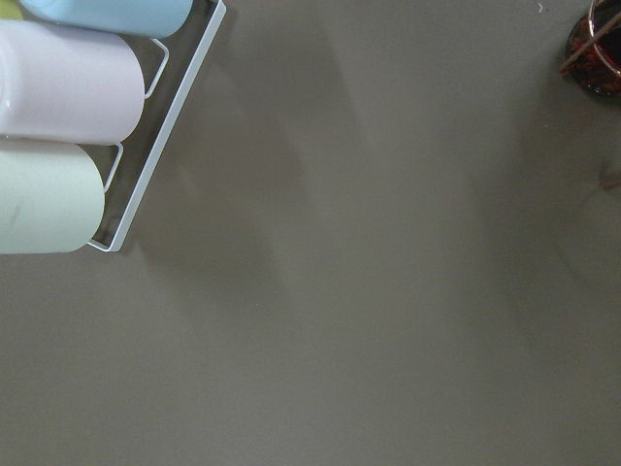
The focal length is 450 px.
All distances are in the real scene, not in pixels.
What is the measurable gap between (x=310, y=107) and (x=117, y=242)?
19.5cm

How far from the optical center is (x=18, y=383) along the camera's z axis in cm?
39.4

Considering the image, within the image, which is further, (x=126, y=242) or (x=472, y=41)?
(x=126, y=242)

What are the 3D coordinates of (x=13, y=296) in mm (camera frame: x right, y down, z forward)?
(-263, 54, 397)

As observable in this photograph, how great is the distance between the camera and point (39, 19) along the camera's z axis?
24.7cm

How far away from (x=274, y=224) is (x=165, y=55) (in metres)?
0.167

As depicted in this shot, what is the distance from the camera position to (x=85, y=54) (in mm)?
254

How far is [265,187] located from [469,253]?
0.167 m

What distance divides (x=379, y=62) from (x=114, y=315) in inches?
11.86

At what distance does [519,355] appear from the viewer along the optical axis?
0.333m

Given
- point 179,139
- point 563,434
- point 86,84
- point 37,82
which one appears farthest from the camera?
point 179,139

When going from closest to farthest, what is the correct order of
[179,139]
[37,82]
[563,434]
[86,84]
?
[37,82]
[86,84]
[563,434]
[179,139]

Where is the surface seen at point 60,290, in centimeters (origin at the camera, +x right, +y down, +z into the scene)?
(-21.7, 4.8, 39.0)

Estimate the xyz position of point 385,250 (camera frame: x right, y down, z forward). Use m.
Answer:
(0.058, 0.012, 0.350)

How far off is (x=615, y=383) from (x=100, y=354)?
0.402m

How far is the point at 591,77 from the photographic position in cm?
31.0

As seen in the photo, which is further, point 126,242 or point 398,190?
point 126,242

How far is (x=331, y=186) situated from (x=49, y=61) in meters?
0.203

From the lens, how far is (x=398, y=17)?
13.91 inches

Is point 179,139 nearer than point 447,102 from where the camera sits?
No

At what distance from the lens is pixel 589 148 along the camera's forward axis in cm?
33.0

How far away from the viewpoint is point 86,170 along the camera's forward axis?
28.5 centimetres

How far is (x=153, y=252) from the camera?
378 millimetres
